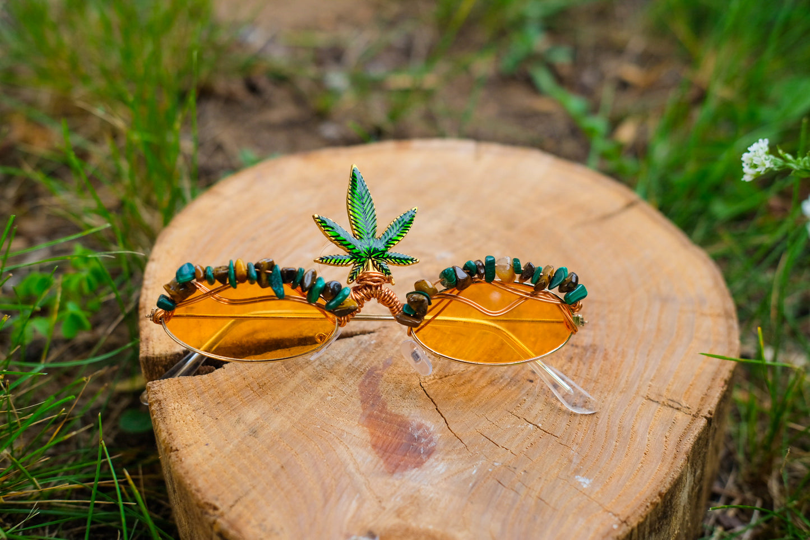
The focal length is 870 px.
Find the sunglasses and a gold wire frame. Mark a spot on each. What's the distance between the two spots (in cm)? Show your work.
Sunglasses: pixel (427, 311), depth: about 27.6 cm
Gold wire frame: pixel (383, 296), depth: about 27.5 cm
Offset in the image plane: about 1.5 cm
Depth offset = 27.6 - 27.5 = 0.1 cm
Straight-line distance = sqrt(offset in the image plane^2 + depth offset^2) = sqrt(1.5^2 + 0.1^2) = 1.5 cm
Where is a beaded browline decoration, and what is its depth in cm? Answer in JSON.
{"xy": [366, 272], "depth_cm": 27.7}
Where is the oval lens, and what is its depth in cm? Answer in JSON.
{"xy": [251, 323], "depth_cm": 27.8}
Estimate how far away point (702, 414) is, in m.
0.27
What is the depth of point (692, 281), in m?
0.32
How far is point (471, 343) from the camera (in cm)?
28.0
